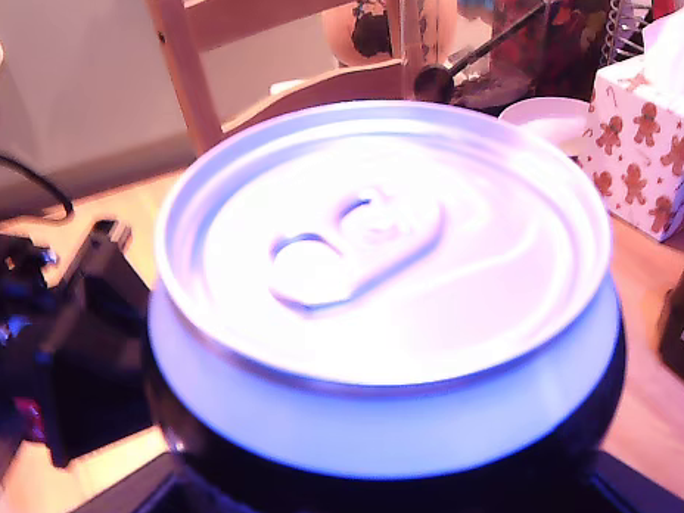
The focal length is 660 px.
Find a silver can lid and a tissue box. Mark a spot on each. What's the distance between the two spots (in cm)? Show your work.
Silver can lid: pixel (367, 242), depth ≈ 8.9 cm
Tissue box: pixel (665, 154), depth ≈ 56.3 cm
Gap in the image plane ≈ 27.4 cm
Depth gap = 56.3 − 8.9 = 47.4 cm
Total distance = √(gap in the image plane² + depth gap²) = √(27.4² + 47.4²) = 54.7 cm
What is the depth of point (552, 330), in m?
0.077
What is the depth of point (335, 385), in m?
0.072
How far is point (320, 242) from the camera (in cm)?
9.1
